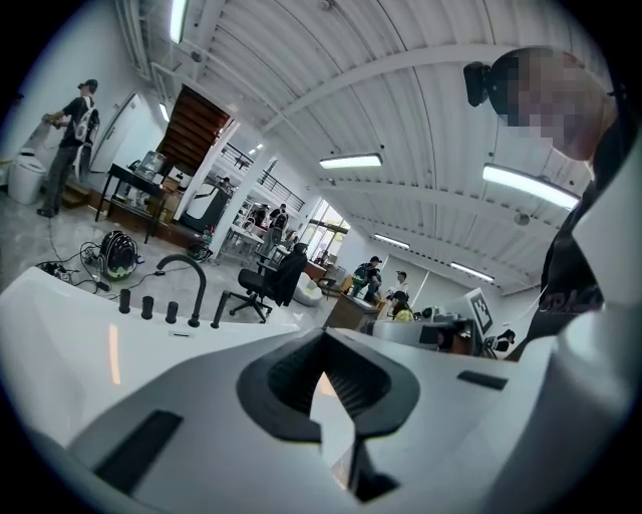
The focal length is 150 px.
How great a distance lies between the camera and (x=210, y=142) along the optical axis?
8.011 feet

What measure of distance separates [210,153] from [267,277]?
2.64 m

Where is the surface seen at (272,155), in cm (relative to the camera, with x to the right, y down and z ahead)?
(-104.0, -202.4, 261.4)

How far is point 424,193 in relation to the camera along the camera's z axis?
1.97 metres

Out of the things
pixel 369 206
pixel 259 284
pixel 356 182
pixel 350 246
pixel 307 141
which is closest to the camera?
pixel 259 284

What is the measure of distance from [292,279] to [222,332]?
1123 mm

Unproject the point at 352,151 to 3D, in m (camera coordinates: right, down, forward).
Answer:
(0.458, -1.670, 2.100)

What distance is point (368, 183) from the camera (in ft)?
8.79

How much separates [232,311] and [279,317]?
75.8 cm

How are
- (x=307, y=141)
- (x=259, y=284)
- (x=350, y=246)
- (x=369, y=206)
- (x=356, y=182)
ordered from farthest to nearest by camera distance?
(x=350, y=246)
(x=369, y=206)
(x=356, y=182)
(x=307, y=141)
(x=259, y=284)

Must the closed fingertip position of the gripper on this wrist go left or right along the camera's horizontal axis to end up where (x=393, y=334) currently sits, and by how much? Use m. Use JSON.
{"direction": "right", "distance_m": 0.058}

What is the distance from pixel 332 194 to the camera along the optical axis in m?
4.01

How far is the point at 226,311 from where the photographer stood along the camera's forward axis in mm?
1446

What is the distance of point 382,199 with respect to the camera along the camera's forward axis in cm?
301.8

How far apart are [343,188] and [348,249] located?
2.31 meters

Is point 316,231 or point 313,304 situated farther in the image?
point 316,231

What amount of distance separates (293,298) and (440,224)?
134.98 inches

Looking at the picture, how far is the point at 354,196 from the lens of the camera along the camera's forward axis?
3552mm

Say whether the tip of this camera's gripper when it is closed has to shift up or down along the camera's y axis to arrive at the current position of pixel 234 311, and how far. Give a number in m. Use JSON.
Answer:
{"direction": "down", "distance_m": 0.568}

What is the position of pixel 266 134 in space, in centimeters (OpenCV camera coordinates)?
(-111.2, -234.6, 233.0)

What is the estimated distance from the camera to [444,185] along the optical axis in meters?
1.67

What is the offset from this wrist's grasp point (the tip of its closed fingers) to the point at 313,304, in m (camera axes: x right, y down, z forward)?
(-0.234, 1.018, 3.041)

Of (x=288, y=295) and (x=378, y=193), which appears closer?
(x=288, y=295)

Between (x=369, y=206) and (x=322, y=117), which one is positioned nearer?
(x=322, y=117)

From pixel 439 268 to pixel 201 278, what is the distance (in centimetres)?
522.6

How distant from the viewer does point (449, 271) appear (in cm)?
371.1

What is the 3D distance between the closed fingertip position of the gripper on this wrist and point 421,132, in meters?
2.04
